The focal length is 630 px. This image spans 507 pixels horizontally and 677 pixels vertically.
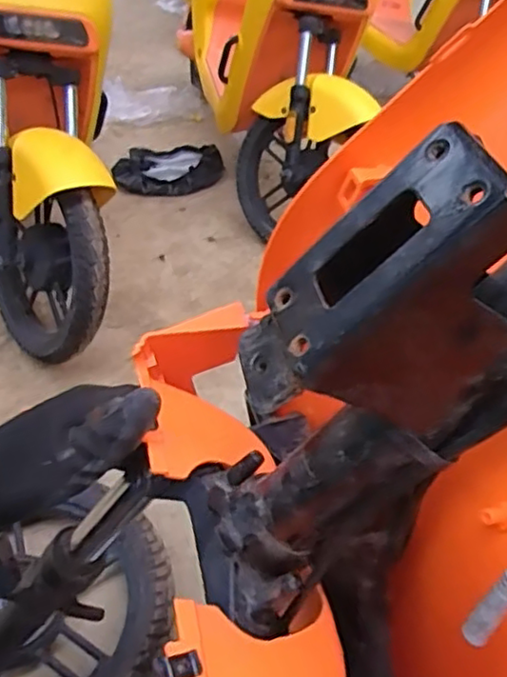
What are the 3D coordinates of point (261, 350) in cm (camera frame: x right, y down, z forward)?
(0.2, 0.3, 25.7)

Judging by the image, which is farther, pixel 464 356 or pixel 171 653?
pixel 171 653

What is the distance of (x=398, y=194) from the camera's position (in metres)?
0.21

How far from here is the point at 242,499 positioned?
0.34 m

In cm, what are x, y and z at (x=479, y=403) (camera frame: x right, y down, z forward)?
(9.4, 2.4, 27.2)

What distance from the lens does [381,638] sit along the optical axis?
1.233ft

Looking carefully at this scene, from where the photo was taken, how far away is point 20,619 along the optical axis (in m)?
0.52

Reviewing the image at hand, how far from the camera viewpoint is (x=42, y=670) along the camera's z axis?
2.634ft

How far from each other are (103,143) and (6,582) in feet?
5.97

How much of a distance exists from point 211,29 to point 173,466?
182.4 centimetres

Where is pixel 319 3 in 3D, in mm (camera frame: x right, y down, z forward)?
(140, -740, 1304)

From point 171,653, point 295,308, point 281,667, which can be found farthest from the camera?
point 281,667

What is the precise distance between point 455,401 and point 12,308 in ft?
3.69

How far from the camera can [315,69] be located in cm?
147.0

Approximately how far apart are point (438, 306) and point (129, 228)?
4.819 feet

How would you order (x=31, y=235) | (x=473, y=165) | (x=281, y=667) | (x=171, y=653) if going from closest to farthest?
(x=473, y=165) → (x=171, y=653) → (x=281, y=667) → (x=31, y=235)

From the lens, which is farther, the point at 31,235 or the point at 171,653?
the point at 31,235

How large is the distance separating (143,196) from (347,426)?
151.5 cm

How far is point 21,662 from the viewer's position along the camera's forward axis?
2.533 ft

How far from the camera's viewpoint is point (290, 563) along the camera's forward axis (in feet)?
1.11

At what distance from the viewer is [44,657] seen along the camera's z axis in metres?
0.78

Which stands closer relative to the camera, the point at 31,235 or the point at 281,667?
the point at 281,667

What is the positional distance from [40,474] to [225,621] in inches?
4.87
